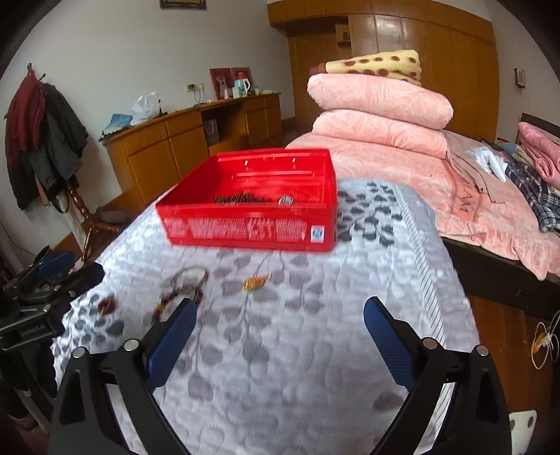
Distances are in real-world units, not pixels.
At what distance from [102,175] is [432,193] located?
222.3 cm

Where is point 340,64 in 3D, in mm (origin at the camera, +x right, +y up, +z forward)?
(269, 776, 701)

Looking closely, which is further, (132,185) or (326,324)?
(132,185)

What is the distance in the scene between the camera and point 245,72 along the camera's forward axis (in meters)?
2.345

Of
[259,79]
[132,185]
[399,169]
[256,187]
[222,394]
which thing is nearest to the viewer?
[222,394]

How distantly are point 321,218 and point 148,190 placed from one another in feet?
5.276

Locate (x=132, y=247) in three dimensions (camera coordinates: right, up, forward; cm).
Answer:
(-25.4, -1.6, 30.6)

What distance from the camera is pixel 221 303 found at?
8.52 inches

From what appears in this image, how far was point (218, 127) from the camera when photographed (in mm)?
2076

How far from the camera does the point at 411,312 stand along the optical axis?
7.10 inches

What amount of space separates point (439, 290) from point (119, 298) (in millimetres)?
401

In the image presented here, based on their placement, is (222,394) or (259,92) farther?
(259,92)

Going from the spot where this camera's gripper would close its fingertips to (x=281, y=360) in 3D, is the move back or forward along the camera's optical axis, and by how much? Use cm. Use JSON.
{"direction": "forward", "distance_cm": 3.5}

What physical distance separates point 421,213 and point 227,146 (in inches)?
78.68

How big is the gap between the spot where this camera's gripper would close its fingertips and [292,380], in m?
0.083

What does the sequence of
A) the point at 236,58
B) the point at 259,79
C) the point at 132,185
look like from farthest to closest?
1. the point at 259,79
2. the point at 236,58
3. the point at 132,185

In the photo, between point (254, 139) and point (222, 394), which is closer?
point (222, 394)

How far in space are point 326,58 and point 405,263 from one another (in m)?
4.083

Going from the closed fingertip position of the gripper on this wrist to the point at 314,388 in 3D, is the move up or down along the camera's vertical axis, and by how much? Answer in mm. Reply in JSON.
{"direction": "down", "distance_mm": 84}

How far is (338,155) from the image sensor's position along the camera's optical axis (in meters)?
0.738

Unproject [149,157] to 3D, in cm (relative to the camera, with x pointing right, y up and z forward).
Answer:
(-97.5, 60.9, 131.8)

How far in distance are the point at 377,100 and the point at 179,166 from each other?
5.010 feet

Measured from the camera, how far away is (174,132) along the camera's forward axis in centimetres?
141.8

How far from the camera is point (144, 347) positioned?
0.205 ft

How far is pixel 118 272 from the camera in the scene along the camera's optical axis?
0.262 m

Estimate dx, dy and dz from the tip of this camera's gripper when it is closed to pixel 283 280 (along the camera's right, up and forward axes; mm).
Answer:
(3, -10, 106)

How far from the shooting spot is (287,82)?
127.92 inches
